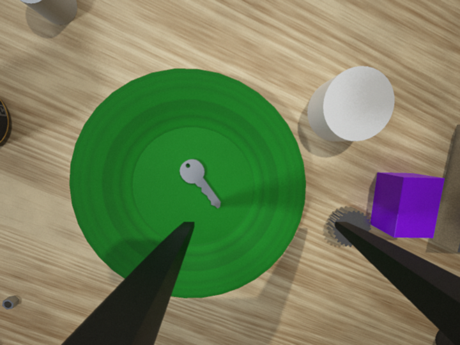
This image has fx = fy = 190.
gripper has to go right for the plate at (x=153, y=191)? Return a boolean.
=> false
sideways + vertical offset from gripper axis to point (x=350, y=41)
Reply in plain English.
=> 7.3 cm to the right and 13.9 cm up, then it's aligned.
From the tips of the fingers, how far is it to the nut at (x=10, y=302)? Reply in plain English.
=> approx 24.7 cm
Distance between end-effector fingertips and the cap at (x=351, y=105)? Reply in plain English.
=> Something like 10.5 cm.
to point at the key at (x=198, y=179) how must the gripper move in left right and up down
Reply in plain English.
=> Move the gripper 5.2 cm to the left and 2.7 cm up.
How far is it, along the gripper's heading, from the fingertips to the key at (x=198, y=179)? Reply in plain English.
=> About 2.8 cm along the axis.
